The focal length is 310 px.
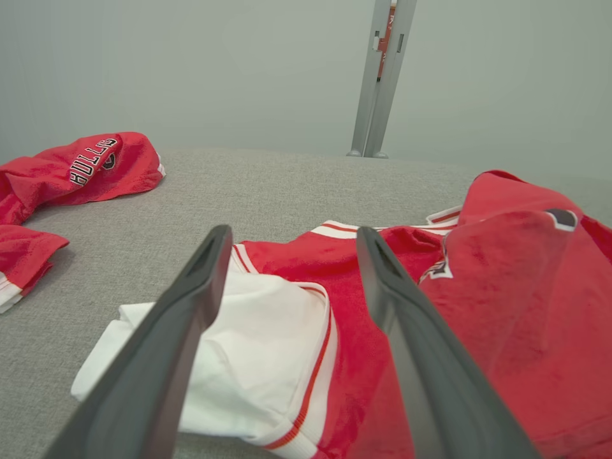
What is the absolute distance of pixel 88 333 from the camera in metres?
0.20

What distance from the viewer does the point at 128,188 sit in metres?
0.32

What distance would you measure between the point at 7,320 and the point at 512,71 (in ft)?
3.01

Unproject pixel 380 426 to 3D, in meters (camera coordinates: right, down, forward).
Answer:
(0.032, 0.084, 0.136)

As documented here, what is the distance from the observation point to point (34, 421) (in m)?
0.16

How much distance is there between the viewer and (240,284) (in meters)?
0.19

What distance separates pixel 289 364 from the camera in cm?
16.0

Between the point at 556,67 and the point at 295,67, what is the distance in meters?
0.57

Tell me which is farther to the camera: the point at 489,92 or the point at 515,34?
the point at 489,92

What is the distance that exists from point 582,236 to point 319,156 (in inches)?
12.14

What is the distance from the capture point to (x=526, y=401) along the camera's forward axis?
0.16 metres

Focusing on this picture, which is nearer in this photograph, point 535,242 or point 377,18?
point 535,242

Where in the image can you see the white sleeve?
(259, 345)

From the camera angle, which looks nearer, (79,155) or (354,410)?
(354,410)

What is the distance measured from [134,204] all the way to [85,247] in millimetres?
69

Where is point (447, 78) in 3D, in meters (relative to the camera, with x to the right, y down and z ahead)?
(0.312, -0.333, 0.692)

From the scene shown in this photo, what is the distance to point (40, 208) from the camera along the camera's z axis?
31.1 centimetres

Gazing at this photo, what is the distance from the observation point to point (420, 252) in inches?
8.93
